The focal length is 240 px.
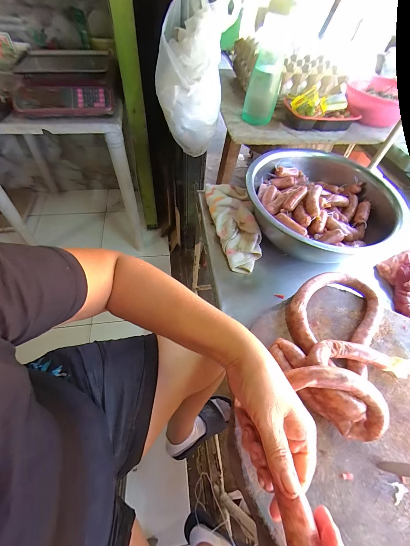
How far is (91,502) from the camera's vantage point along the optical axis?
287 mm

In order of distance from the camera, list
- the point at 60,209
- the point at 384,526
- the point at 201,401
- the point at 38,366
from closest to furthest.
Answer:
the point at 384,526, the point at 38,366, the point at 201,401, the point at 60,209

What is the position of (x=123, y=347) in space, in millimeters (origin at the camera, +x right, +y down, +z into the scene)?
(-164, 150, 486)

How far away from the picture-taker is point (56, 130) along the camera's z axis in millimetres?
834

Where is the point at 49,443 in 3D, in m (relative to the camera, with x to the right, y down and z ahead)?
(-0.143, 0.156, 0.222)

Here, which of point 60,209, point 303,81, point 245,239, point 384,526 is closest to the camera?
point 384,526

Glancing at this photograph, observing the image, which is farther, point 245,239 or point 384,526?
point 245,239

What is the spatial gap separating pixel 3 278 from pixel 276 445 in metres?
0.267

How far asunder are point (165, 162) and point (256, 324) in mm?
995

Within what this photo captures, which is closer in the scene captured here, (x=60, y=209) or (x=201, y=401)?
(x=201, y=401)

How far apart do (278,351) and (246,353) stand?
0.438 ft

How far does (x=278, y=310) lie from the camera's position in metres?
0.416

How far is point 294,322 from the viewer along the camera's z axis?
391mm

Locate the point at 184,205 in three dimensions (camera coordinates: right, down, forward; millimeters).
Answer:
(-104, -337, 1206)

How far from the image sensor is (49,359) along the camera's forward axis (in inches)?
17.87

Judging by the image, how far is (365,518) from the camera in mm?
276

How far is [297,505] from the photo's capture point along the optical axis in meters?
0.192

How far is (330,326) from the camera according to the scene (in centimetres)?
41.3

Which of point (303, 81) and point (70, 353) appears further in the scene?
point (303, 81)

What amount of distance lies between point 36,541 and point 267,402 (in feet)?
0.710

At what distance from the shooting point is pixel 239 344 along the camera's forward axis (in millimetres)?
249

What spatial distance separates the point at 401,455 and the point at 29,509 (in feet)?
1.368

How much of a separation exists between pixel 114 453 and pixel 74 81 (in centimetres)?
110.1
